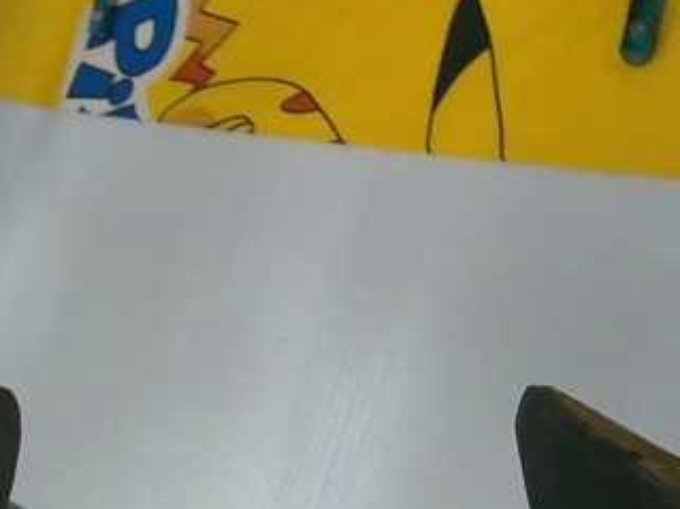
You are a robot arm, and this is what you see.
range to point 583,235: 32.0 centimeters
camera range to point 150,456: 38.9 centimeters
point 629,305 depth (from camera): 30.6 centimeters
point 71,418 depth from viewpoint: 41.6 centimeters
